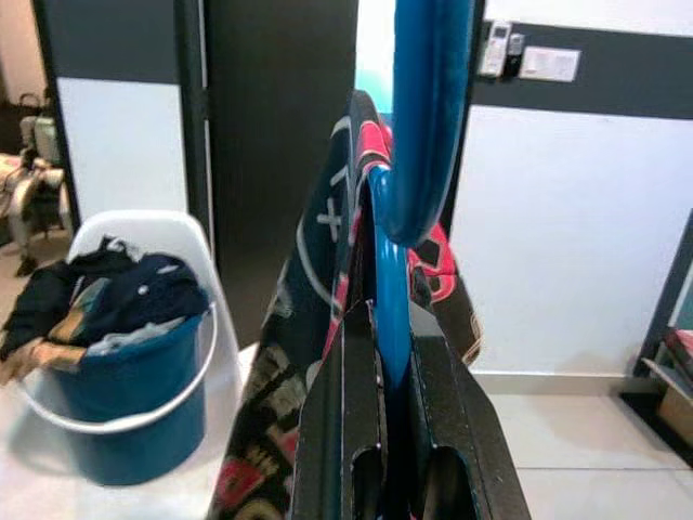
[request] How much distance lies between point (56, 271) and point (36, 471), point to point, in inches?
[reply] 13.7 in
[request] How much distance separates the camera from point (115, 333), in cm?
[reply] 66.6 cm
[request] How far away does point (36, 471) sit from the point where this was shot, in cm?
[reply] 74.2 cm
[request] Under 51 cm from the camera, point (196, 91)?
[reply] no
